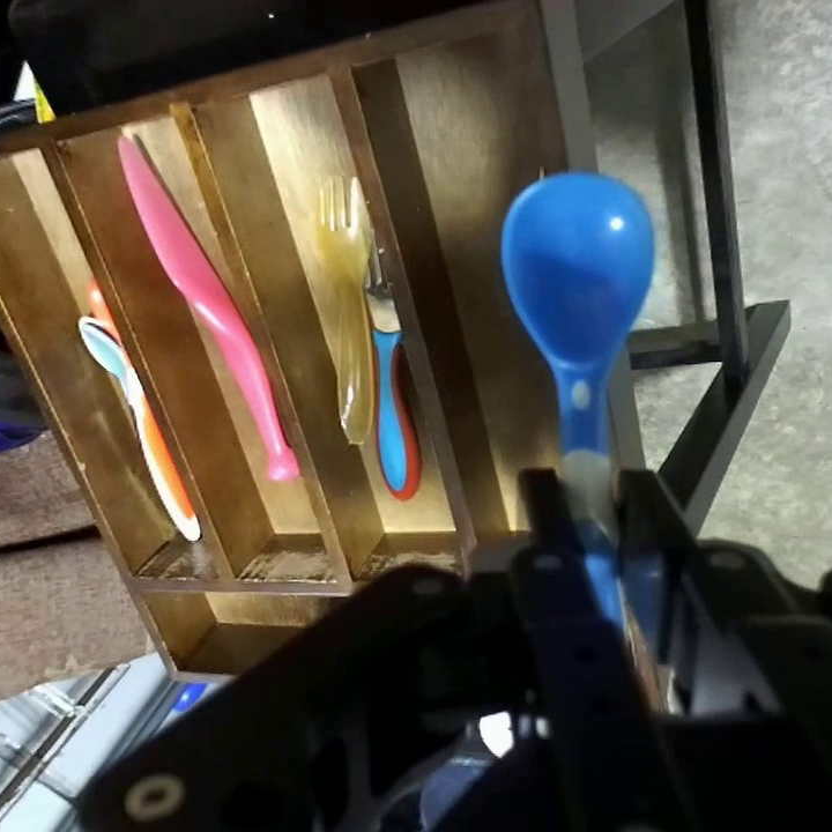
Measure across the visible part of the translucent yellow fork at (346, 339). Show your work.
Physical size ~ 12.1 cm
Edges: (343, 178), (348, 439)
Apparent size = sqrt((348 - 343)**2 + (439 - 178)**2) = 261 px
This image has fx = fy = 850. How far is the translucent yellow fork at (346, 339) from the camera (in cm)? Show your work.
Distance from the camera = focal length * physical size / apparent size = 850 * 12.1 / 261 = 39.4 cm
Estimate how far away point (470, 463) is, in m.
0.38
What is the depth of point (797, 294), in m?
0.98
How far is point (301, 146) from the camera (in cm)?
36.1
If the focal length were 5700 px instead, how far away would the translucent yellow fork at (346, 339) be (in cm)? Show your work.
Distance from the camera = focal length * physical size / apparent size = 5700 * 12.1 / 261 = 264.3 cm
